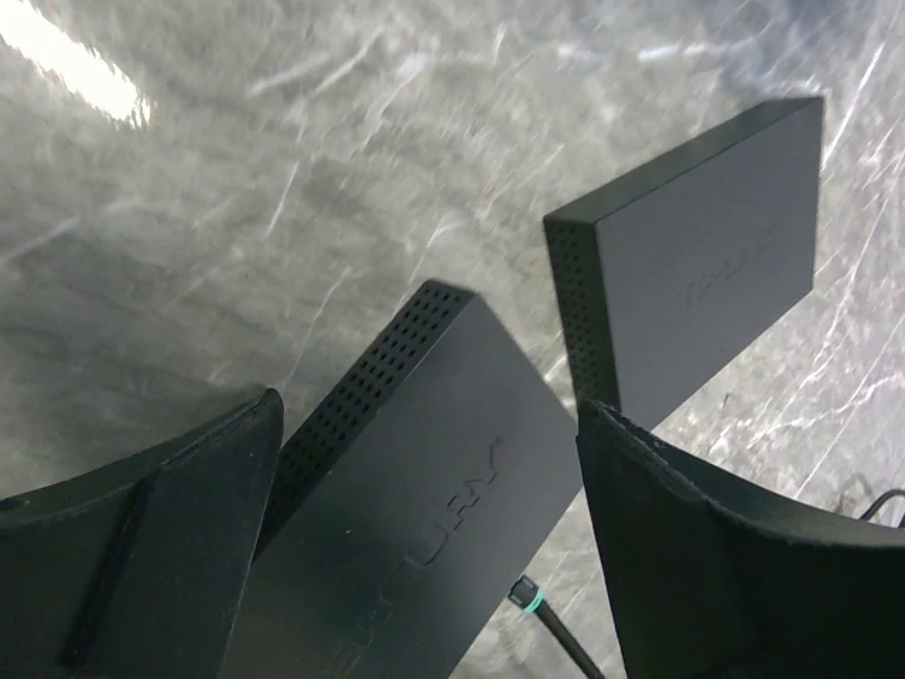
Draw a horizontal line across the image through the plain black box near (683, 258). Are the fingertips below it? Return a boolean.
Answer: true
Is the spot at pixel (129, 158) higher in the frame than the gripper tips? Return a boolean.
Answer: true
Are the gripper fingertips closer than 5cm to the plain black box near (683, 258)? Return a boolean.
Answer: false
